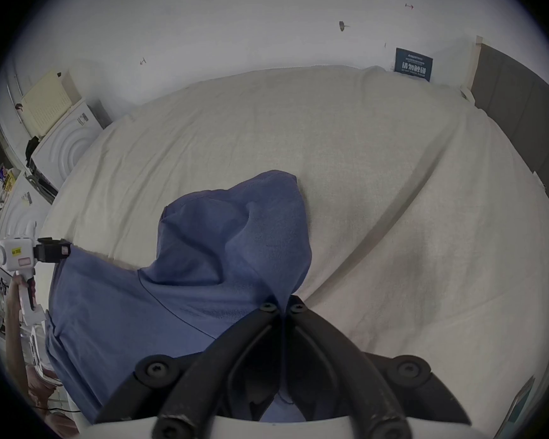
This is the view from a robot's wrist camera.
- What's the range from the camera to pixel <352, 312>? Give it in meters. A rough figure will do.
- Around 0.12 meters.
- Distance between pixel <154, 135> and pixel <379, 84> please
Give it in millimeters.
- Just about 602 millimeters.
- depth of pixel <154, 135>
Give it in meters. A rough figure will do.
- It's roughly 0.36 meters from the lens.
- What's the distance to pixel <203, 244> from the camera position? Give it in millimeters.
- About 160 millimeters from the camera.
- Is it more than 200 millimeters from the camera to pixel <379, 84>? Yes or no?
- yes
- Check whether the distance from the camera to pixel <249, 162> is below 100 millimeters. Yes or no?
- no
